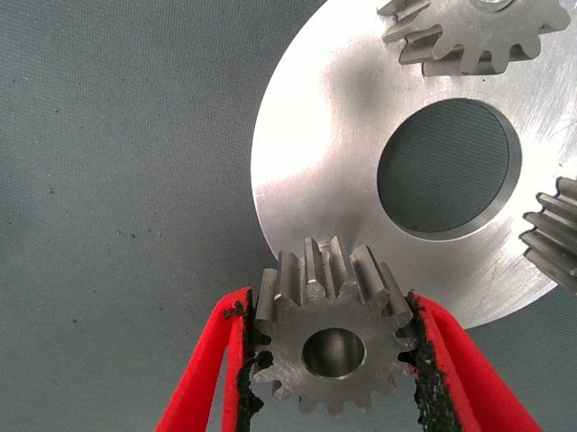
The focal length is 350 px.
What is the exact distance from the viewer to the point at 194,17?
11.2cm

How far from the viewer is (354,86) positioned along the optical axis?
0.374 ft

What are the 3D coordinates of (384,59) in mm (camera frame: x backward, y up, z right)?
(-111, 51, 29)

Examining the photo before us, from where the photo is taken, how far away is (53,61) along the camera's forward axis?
0.12 m

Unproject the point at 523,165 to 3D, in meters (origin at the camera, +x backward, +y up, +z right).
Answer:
(-0.126, 0.020, 0.083)

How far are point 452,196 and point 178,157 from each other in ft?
0.34

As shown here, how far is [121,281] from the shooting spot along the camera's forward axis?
0.15 metres

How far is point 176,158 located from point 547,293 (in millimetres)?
165

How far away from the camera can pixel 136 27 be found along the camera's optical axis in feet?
0.37

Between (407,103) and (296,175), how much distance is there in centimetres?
4.4

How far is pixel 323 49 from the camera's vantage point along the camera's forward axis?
110mm

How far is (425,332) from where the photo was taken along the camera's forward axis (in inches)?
3.03

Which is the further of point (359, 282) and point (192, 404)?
point (359, 282)

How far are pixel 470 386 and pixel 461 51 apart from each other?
0.254 ft

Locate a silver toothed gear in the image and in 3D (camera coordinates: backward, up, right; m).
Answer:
(333, 346), at (-0.089, -0.032, 0.010)

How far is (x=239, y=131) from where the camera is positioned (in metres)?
0.12

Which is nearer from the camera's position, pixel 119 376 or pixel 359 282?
pixel 359 282

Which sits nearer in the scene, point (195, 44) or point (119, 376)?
point (195, 44)
